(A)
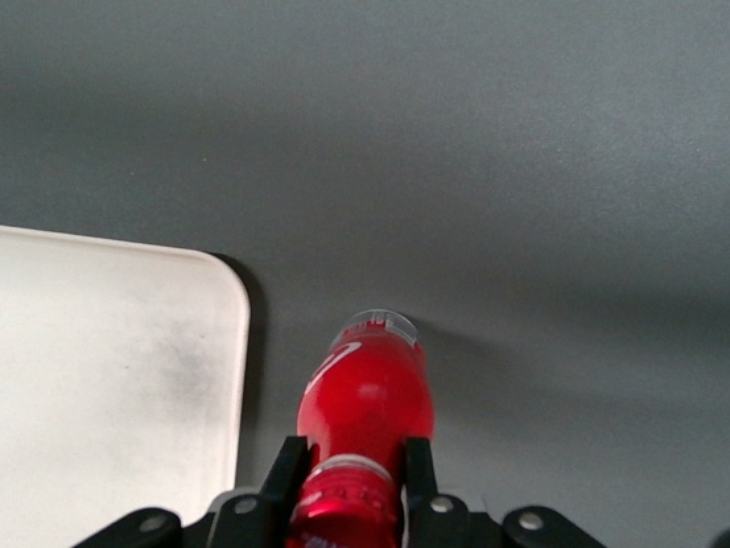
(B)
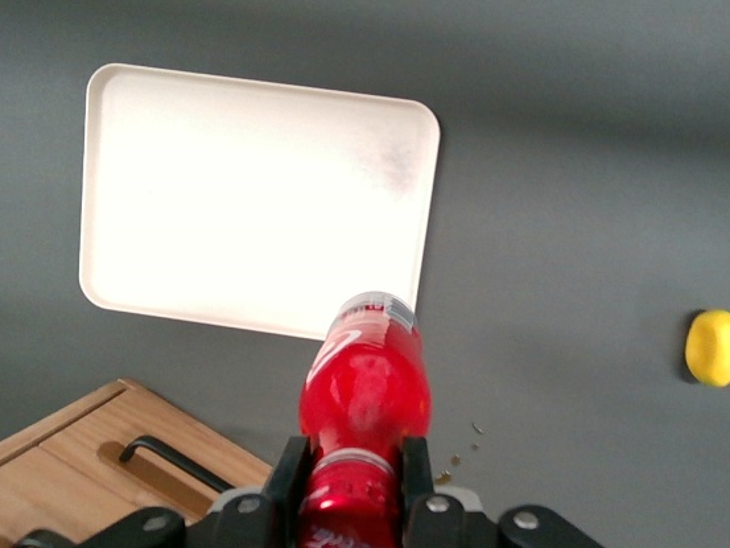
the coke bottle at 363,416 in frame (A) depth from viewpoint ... 15 cm
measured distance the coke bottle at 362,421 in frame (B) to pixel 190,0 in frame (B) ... 55 cm
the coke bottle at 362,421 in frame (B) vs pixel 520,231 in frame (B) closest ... the coke bottle at 362,421 in frame (B)
